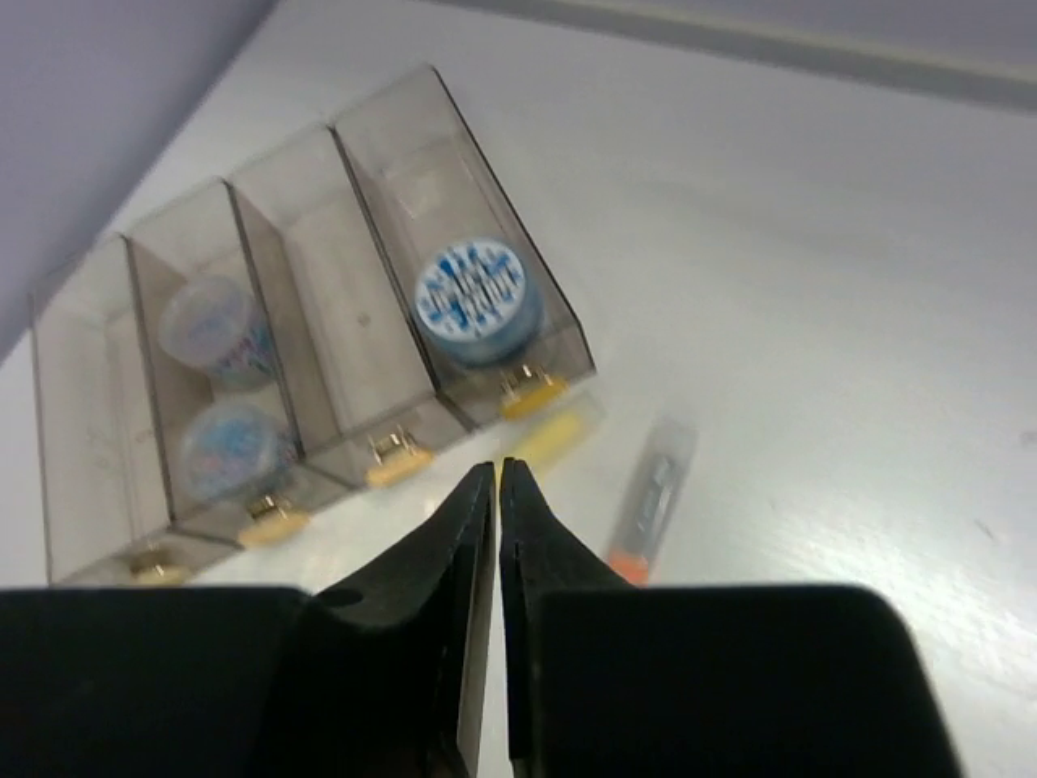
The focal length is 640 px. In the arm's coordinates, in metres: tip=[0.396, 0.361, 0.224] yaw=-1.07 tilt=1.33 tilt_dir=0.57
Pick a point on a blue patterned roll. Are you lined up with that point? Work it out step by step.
Blue patterned roll: pixel (475, 300)
Spot straight below the gripper: (610, 595)
Offset right in the picture: about -0.048 m
Offset up in the picture: about 0.135 m
Picture right, in the arm's axes = (cos(yaw), sin(yaw)) = (cos(-1.07), sin(-1.07)) = (0.480, -0.877)
Picture up, in the arm's axes = (-sin(yaw), cos(yaw)) = (0.877, 0.480)
Move = offset right * picture right + offset up * picture up = -0.048 * (0.480, -0.877) + 0.135 * (0.877, 0.480) = (0.095, 0.107) m
Goal = tip + move = (0.396, 0.361) + (0.095, 0.107) = (0.491, 0.468) m
Length of the move = sqrt(0.095^2 + 0.107^2) = 0.143 m
Lined up (within 0.02 m)? 0.143 >= 0.02, so no
